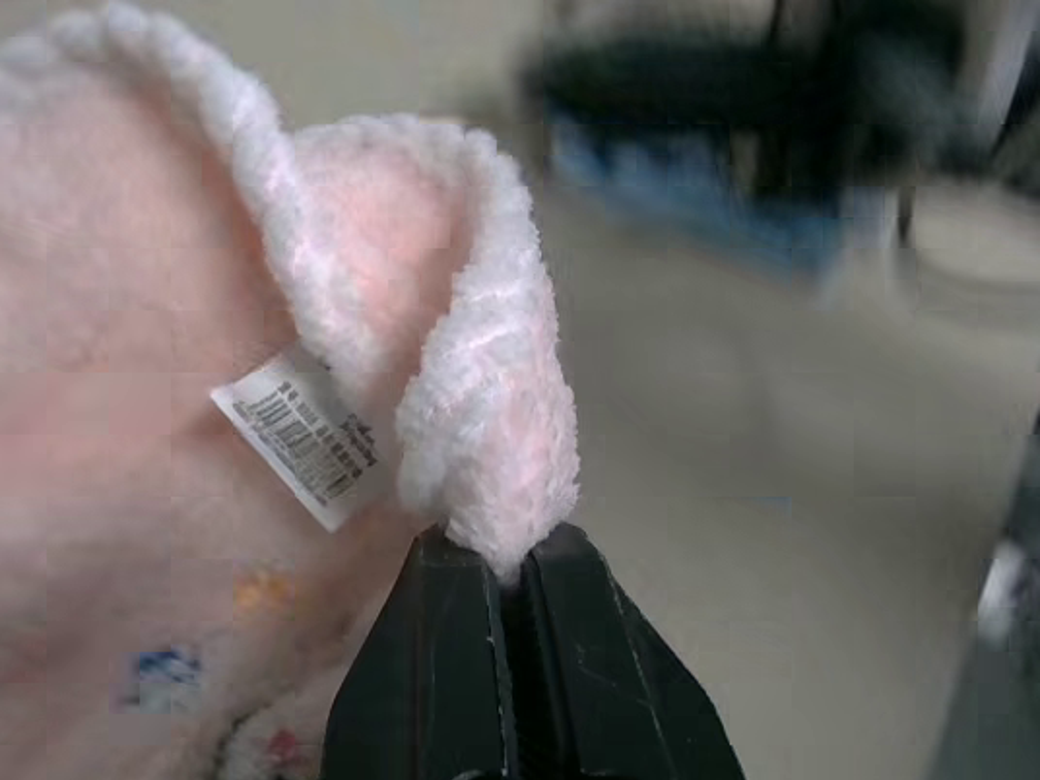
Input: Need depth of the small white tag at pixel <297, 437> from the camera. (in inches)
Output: The camera sees the small white tag at pixel <297, 437> at a depth of 4.5 in.
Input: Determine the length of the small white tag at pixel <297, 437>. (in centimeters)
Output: Judging from the image, the small white tag at pixel <297, 437> is about 2.6 cm long.
